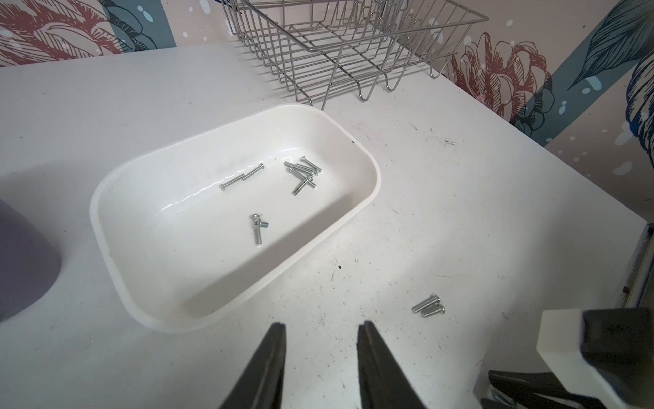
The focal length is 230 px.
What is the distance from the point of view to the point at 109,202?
0.630 ft

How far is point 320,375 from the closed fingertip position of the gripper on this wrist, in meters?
0.136

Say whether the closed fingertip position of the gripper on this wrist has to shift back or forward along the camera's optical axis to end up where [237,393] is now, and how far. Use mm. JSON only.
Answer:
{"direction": "back", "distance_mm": 34}

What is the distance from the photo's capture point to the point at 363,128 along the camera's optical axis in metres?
0.396

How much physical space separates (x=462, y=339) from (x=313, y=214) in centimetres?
19.7

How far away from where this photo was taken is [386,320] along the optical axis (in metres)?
0.230

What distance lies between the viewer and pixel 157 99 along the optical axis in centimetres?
35.6

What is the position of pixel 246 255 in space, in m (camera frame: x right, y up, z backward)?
(-0.081, -0.054, -0.242)

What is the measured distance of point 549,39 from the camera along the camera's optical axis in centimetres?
44.5

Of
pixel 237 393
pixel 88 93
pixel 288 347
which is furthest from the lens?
pixel 88 93

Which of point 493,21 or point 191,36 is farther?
point 493,21

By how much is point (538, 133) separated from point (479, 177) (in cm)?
28.4

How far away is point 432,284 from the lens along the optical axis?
0.258m

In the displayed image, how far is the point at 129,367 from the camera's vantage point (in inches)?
7.11

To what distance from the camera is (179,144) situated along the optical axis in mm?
239

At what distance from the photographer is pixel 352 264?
0.257m

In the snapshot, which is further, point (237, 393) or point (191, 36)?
point (191, 36)

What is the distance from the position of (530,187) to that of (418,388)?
0.358 metres

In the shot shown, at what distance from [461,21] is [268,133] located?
22.21 inches

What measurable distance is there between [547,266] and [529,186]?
0.140 m

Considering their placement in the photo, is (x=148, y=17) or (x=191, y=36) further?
(x=191, y=36)

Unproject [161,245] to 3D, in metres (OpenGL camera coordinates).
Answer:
(-0.164, -0.043, -0.234)

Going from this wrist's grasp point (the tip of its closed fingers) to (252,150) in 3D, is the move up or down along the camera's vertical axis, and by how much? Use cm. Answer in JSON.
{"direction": "up", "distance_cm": 11.0}

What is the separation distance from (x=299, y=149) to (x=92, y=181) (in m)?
0.246

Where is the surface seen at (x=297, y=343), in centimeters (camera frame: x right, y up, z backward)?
(-2.3, -12.2, -20.7)

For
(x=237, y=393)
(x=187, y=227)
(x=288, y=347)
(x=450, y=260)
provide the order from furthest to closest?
1. (x=450, y=260)
2. (x=187, y=227)
3. (x=288, y=347)
4. (x=237, y=393)

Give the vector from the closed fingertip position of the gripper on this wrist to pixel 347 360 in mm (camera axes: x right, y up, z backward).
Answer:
(22, -85, -110)
